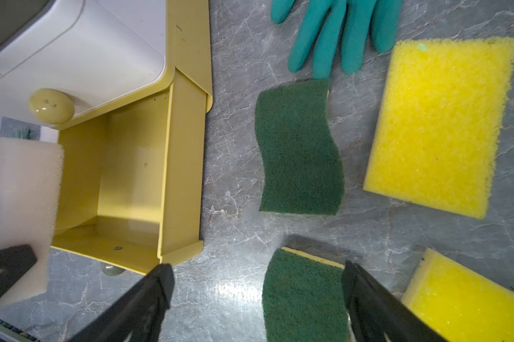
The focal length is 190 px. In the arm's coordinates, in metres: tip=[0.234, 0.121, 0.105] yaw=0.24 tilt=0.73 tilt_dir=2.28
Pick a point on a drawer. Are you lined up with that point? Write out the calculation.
Drawer: at (181, 166)
Where the gripper would land if lowered straight down: (294, 242)
Error right in the picture: about -0.103 m
Error up in the picture: about 0.067 m
Picture right, in the arm's axes = (cos(yaw), sin(yaw)) = (cos(0.24), sin(0.24)) = (0.971, 0.238)
Picture up, in the arm's axes = (-sin(yaw), cos(yaw)) = (-0.238, 0.971)
Move = error right * picture right + error up * picture up = -0.103 * (0.971, 0.238) + 0.067 * (-0.238, 0.971) = (-0.116, 0.041) m
Target = tip + move = (0.234, 0.121) + (-0.116, 0.041) = (0.118, 0.162) m
Length of the move = sqrt((-0.116)^2 + 0.041^2) = 0.123 m
Lined up (within 0.02 m)? 0.123 >= 0.02, so no
